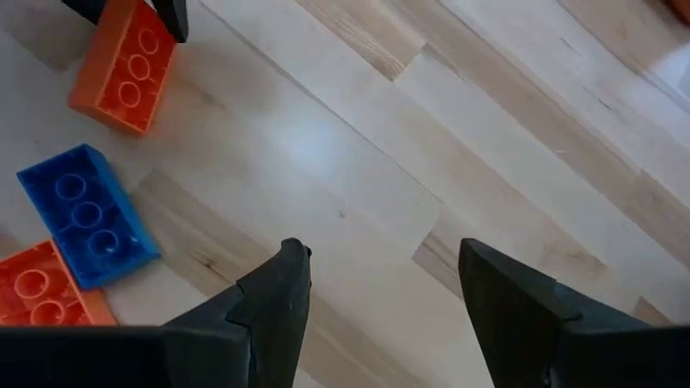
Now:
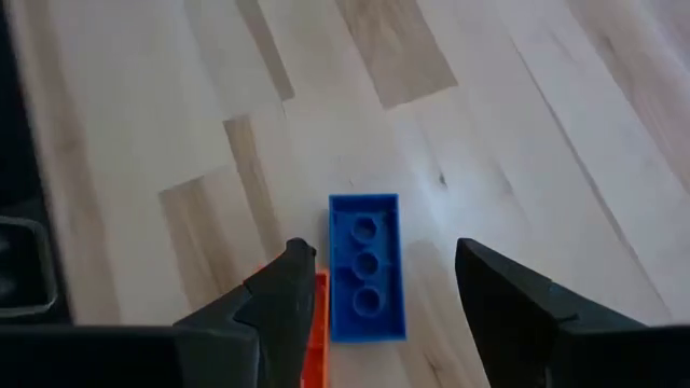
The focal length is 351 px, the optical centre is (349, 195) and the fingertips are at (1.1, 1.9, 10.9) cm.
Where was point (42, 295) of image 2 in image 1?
out of view
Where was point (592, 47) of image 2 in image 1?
out of view
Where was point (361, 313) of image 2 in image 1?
[101, 253]
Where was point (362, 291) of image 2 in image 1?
[96, 236]
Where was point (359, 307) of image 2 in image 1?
[98, 249]
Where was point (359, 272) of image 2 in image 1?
[81, 223]
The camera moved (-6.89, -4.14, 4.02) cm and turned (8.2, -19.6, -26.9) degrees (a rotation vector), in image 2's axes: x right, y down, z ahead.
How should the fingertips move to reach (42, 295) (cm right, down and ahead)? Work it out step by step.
Same point in image 1: out of view, so can't triangulate
Estimated depth ≈ 16.5 cm
Right of the camera ≈ -14.7 cm
Down from the camera ≈ 4.8 cm
Offset = (right, down, depth) - fingertips = (-14.7, 4.8, 16.5) - (1.1, 1.9, 10.9) = (-15.8, 2.9, 5.6) cm
Between the fingers? no
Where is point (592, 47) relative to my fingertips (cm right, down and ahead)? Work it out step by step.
Same point in image 1: out of view, so can't triangulate
Estimated depth ≈ 20.6 cm
Right of the camera ≈ 14.5 cm
Down from the camera ≈ -8.8 cm
Offset = (right, down, depth) - fingertips = (14.5, -8.8, 20.6) - (1.1, 1.9, 10.9) = (13.4, -10.7, 9.7) cm
Between the fingers? no
